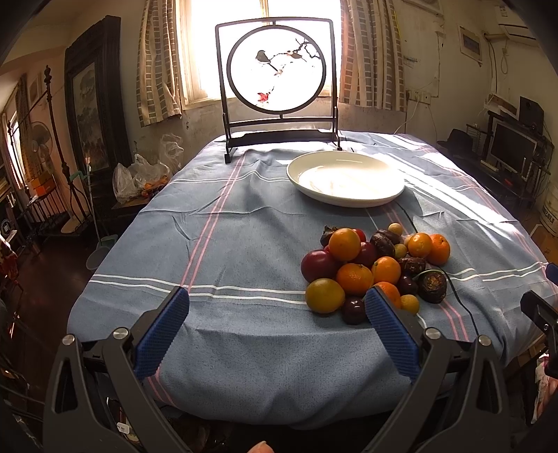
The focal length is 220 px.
direct distance the spot at pixel (373,379)–the spot at pixel (207,135) (inches): 59.3
depth order the spot at pixel (202,155) vs the spot at pixel (386,124) - farther: spot at pixel (386,124)
depth to the spot at pixel (207,135) (inches): 51.7
larger camera distance the spot at pixel (174,118) or the spot at pixel (373,379): spot at pixel (174,118)
